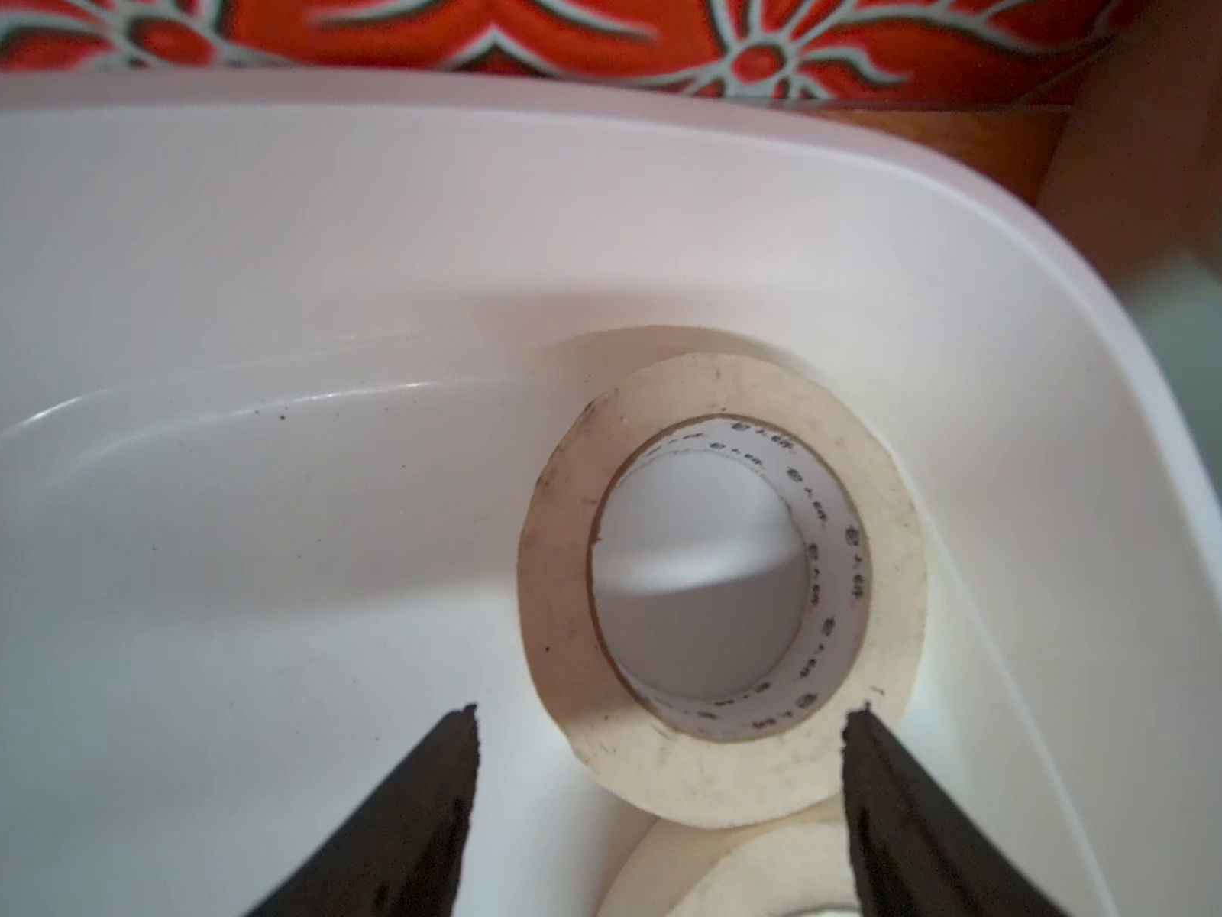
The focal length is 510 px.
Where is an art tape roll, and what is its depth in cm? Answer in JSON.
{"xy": [713, 762], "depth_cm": 12.9}
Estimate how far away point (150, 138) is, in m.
0.094
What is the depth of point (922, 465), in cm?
16.2
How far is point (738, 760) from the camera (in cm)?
13.0
